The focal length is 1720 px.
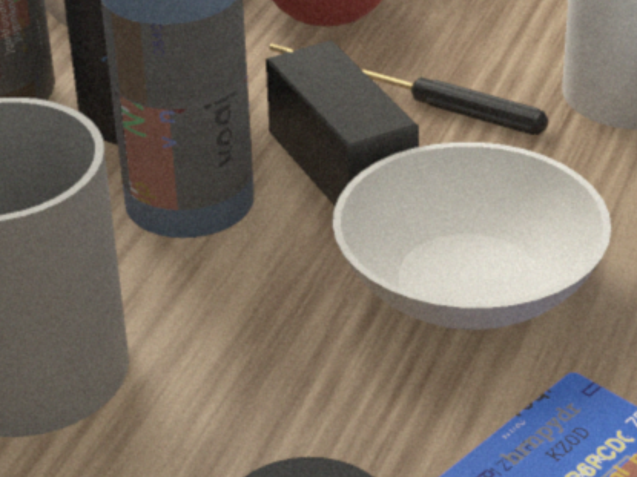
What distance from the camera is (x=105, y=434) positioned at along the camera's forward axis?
640mm

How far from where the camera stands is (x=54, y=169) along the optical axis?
654mm

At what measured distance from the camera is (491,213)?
0.727 meters

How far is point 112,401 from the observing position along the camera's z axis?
0.654m

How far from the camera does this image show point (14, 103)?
25.19 inches

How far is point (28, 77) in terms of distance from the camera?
0.797 meters

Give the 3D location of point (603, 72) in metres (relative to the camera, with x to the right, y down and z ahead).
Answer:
(0.130, -0.075, 0.780)

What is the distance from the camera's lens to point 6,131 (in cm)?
64.7

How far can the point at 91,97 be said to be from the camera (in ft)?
2.577

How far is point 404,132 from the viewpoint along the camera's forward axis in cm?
72.5
